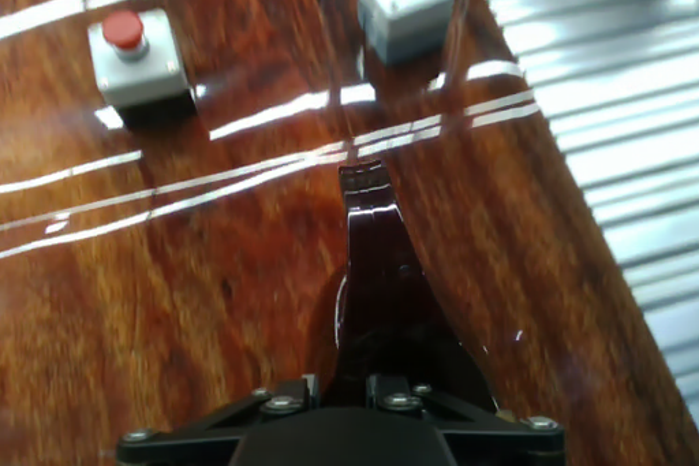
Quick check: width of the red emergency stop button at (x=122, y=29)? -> 3.2 cm
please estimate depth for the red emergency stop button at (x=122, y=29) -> 52.4 cm
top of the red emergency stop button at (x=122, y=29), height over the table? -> 9.7 cm
